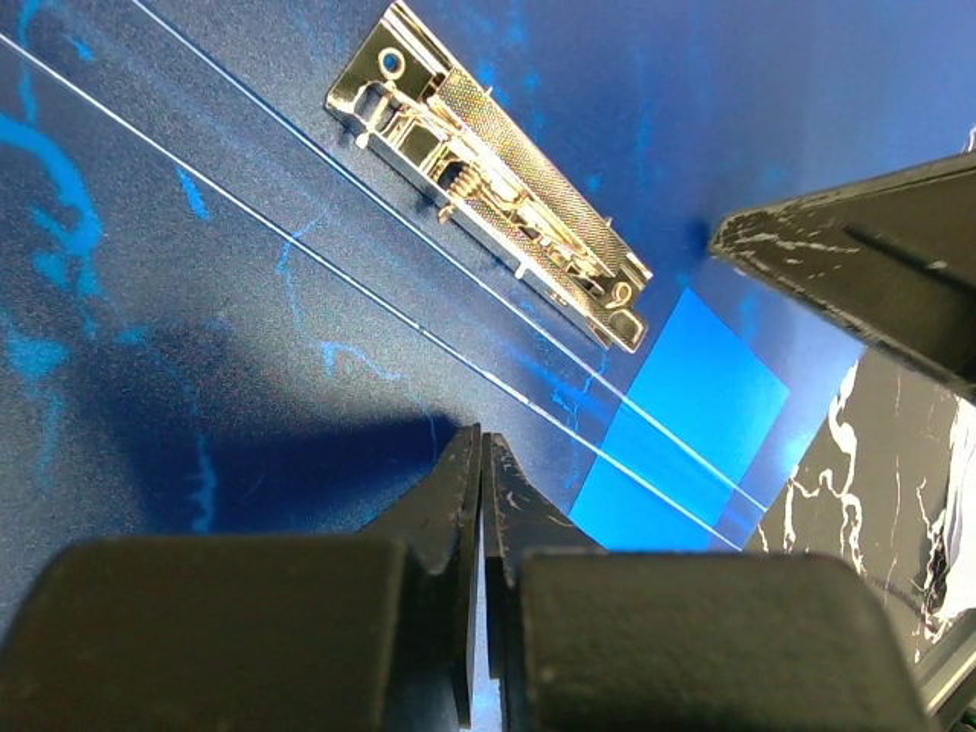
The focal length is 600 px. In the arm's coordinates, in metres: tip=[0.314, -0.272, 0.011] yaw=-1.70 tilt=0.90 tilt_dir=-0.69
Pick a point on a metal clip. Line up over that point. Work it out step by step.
Metal clip: at (412, 105)
Where the gripper would land: (468, 442)
Gap right in the picture ≈ -0.017 m
Gap up in the picture ≈ 0.079 m
Picture right, in the arm's axes = (cos(yaw), sin(yaw)) = (cos(-1.70), sin(-1.70)) = (-0.129, -0.992)
Picture up, in the arm's axes = (-sin(yaw), cos(yaw)) = (0.992, -0.129)
Move = gap right × picture right + gap up × picture up = -0.017 × (-0.129, -0.992) + 0.079 × (0.992, -0.129) = (0.081, 0.007) m
Target = tip + move = (0.314, -0.272) + (0.081, 0.007) = (0.395, -0.265) m
Length of the move = √(0.081² + 0.007²) = 0.081 m
Lined up to begin with (within 0.02 m)? 0.081 ≥ 0.02, so no
